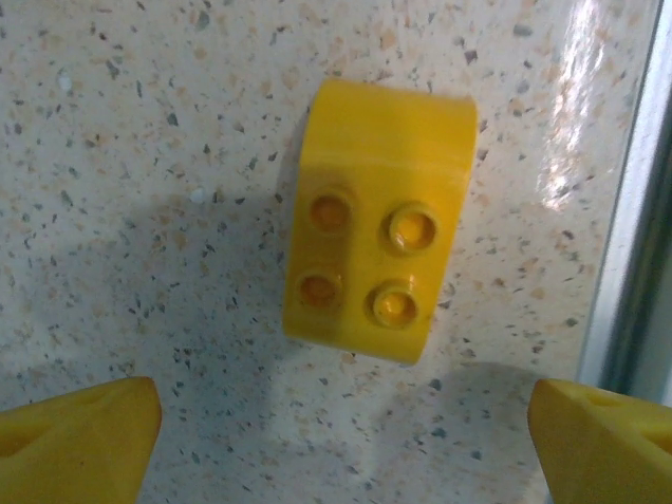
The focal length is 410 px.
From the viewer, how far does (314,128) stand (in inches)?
3.05

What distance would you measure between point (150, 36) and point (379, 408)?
0.110 meters

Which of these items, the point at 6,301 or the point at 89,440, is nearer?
the point at 89,440

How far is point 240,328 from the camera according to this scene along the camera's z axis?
0.115m

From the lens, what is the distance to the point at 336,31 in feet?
0.280

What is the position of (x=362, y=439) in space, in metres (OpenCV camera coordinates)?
(0.008, 0.055, 0.121)

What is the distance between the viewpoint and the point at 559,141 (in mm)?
85

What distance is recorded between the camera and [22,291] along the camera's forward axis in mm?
123

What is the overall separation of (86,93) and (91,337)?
0.234 ft

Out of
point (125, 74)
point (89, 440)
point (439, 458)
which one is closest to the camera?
point (89, 440)

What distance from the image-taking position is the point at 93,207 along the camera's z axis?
109mm

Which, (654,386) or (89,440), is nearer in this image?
(89,440)

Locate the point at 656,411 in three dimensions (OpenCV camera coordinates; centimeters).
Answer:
(5.7, 2.8, 7.2)

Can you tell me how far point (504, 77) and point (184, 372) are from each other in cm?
11.5

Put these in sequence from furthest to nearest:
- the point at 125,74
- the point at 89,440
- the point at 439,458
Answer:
the point at 439,458, the point at 125,74, the point at 89,440

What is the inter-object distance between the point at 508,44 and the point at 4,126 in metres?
0.123

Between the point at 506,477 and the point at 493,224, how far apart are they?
7.6 centimetres

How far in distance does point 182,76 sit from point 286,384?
0.085 m

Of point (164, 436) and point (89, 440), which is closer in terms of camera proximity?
point (89, 440)

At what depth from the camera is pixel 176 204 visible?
0.105 meters

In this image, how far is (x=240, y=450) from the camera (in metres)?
0.131

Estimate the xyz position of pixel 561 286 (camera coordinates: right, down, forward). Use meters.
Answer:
(0.053, 0.008, 0.096)

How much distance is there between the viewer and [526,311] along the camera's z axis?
0.099 metres
